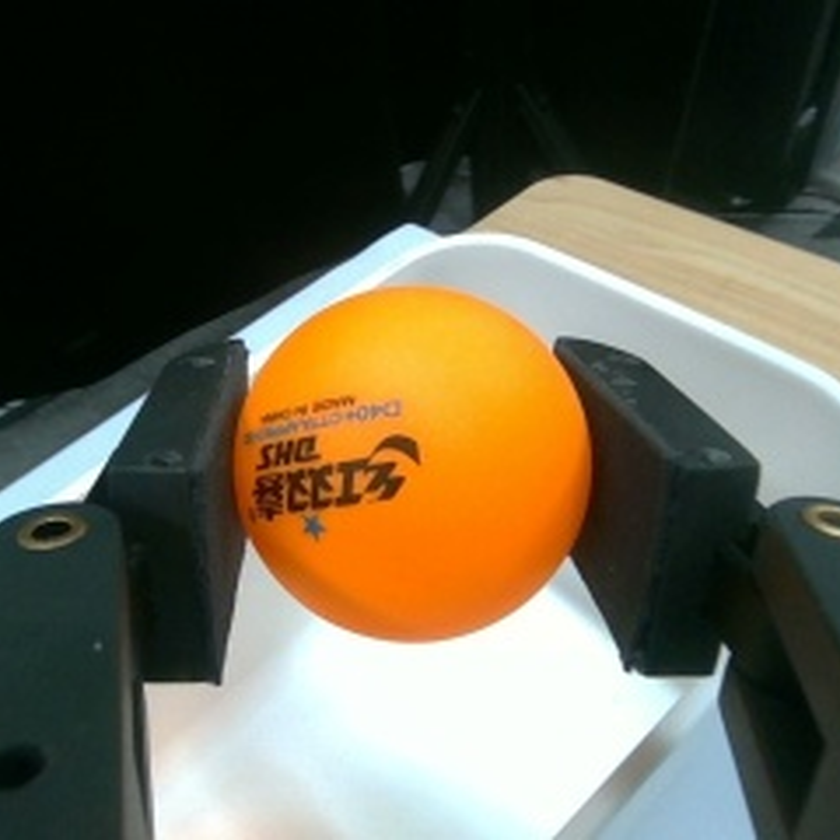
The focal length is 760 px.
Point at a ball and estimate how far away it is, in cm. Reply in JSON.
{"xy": [411, 463], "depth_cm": 7.7}
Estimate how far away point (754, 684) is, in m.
0.072
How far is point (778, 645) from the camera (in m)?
0.069
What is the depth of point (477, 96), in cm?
128.0
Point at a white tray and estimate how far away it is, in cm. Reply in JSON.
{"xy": [813, 411], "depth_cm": 12.7}
